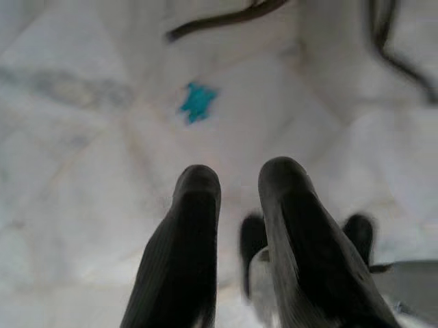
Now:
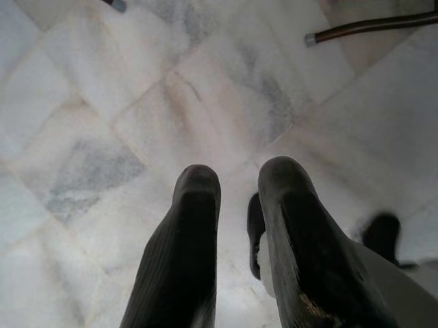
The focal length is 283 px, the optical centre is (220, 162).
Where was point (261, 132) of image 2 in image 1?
hidden
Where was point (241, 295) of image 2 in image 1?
out of view
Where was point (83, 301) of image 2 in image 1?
out of view
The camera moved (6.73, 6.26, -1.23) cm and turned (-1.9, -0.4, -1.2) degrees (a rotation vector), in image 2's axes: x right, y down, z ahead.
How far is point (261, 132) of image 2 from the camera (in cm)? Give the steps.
In image 1: hidden, so can't triangulate
Depth by eye ≈ 64.9 cm
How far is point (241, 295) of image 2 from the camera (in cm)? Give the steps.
In image 1: out of view, so can't triangulate
Depth by eye ≈ 66.5 cm
